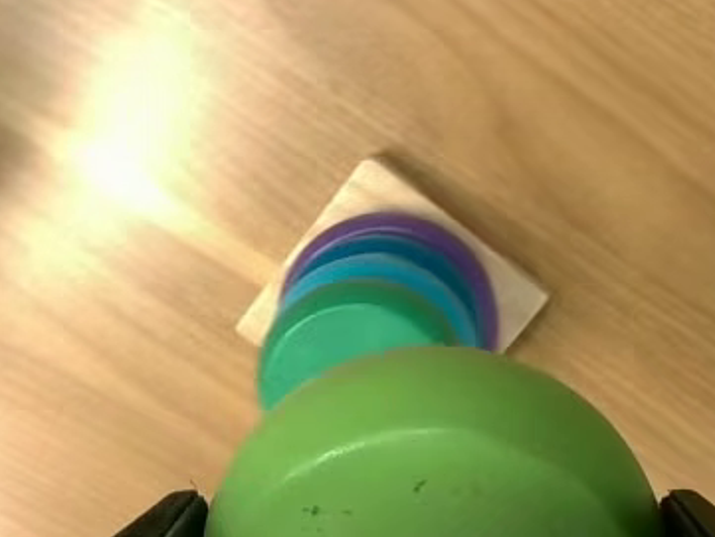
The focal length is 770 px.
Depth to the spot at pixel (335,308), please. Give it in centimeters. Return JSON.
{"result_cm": 21.2}
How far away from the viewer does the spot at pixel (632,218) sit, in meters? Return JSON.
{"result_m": 0.284}
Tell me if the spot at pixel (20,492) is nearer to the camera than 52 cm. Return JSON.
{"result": true}
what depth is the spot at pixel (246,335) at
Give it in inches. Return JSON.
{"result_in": 11.7}
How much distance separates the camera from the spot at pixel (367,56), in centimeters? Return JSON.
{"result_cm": 28.3}
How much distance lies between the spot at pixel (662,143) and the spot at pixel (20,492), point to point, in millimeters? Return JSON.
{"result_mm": 301}
